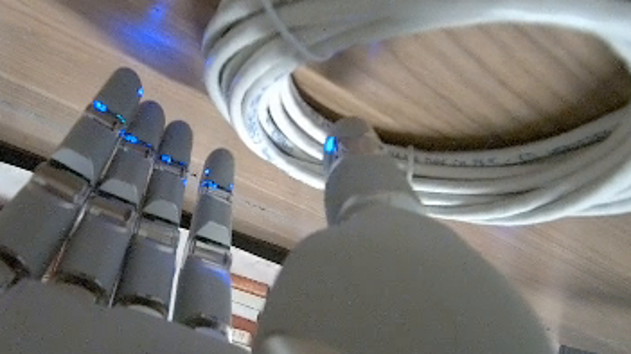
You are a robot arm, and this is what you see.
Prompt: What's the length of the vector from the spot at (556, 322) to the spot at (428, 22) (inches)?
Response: 24.1

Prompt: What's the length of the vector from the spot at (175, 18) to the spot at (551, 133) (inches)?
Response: 5.5

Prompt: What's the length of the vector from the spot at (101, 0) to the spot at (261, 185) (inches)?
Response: 8.1

